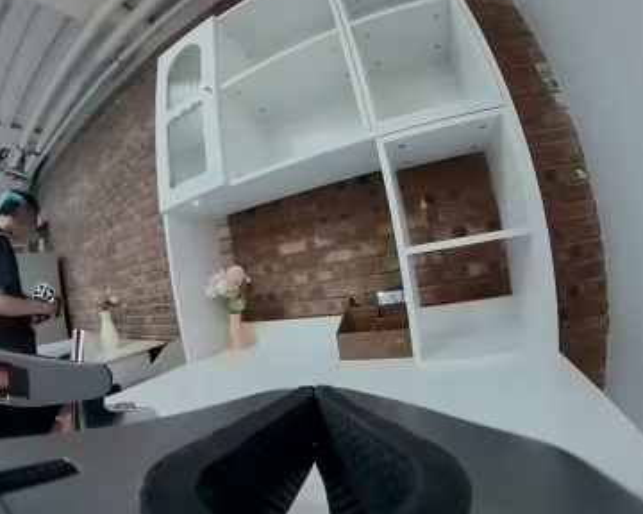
[request] How far is the container at (375, 338) from where the picture was taken, in mm? No need to be exact. Answer in JSON.
[reply] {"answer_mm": 637}
